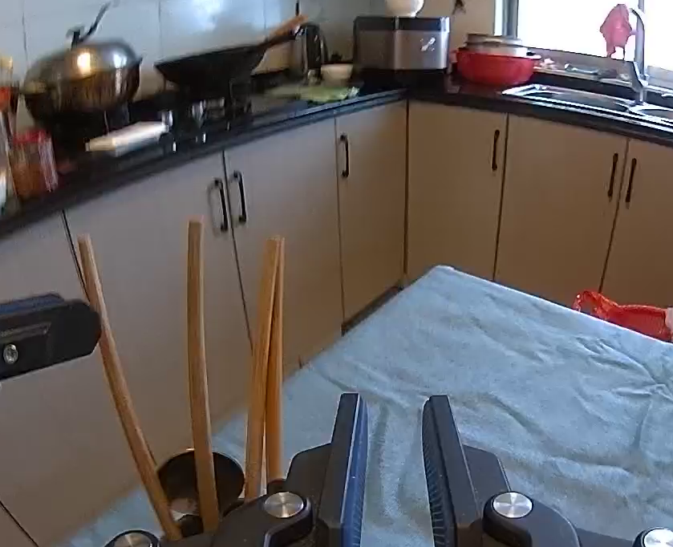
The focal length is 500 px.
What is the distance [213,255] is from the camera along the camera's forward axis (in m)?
1.13

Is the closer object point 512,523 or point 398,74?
point 512,523

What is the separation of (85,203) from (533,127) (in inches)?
46.66

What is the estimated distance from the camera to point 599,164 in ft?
4.02

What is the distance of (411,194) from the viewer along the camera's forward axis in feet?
5.62

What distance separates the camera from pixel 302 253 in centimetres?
138.2

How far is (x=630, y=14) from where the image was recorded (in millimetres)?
1247

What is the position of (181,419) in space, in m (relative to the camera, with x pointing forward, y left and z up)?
(1.178, 0.401, -0.369)

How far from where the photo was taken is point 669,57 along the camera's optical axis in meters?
1.42

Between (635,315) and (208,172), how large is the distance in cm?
92.7

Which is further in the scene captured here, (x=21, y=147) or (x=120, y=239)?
(x=120, y=239)

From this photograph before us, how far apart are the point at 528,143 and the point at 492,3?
81.1 cm

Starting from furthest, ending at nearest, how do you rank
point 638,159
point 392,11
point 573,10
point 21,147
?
point 573,10
point 392,11
point 638,159
point 21,147

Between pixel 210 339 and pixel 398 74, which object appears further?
pixel 398 74

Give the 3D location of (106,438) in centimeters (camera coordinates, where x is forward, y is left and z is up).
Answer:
(99.4, 53.3, -36.8)

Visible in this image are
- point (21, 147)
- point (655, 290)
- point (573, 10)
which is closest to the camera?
point (21, 147)

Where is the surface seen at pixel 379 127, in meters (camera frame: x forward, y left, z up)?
(1.485, -0.129, 0.456)

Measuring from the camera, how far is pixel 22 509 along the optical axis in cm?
82.3

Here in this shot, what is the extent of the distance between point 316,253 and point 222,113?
0.49 m

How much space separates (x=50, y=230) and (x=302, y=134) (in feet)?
2.23

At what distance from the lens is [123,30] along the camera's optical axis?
124.6 centimetres

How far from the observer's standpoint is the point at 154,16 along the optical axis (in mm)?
1309

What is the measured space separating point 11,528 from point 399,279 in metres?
1.55
